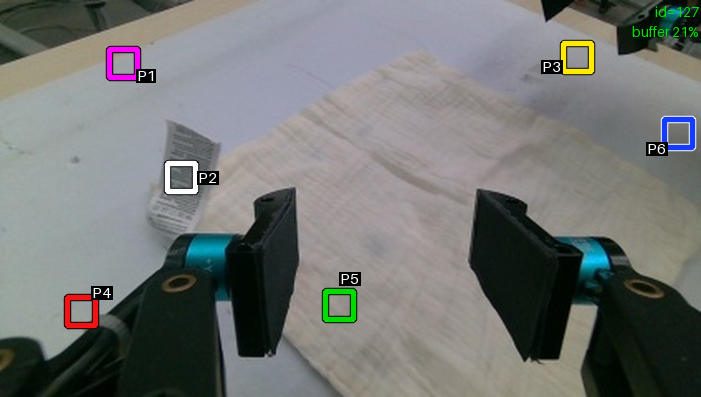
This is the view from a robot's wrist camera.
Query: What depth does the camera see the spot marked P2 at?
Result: About 20.8 cm
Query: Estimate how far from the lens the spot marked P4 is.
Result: About 18.5 cm
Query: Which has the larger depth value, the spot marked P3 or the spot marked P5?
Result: The spot marked P3
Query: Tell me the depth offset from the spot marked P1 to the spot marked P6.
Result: About 4.8 cm
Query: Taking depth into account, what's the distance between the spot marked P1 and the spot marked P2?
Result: About 18.1 cm
